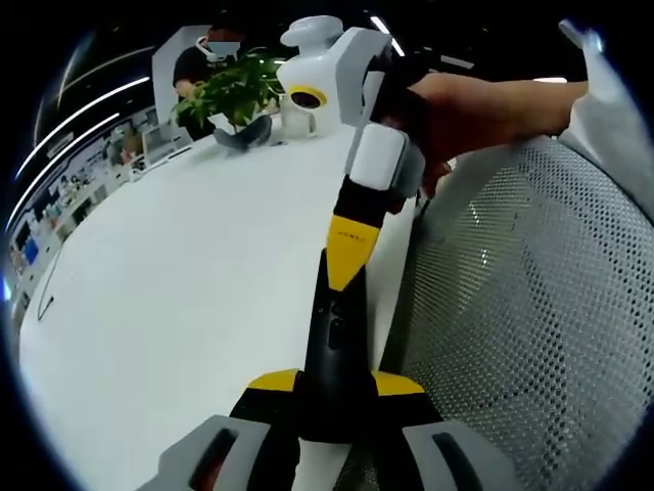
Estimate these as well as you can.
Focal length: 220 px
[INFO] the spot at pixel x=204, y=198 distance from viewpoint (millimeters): 306
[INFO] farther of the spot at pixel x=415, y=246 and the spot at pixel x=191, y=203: spot at pixel x=191, y=203
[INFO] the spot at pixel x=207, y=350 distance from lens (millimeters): 133
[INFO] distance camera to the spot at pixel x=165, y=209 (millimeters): 297
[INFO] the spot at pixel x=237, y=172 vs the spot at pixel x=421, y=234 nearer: spot at pixel x=421, y=234
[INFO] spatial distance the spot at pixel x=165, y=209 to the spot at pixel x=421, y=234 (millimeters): 421
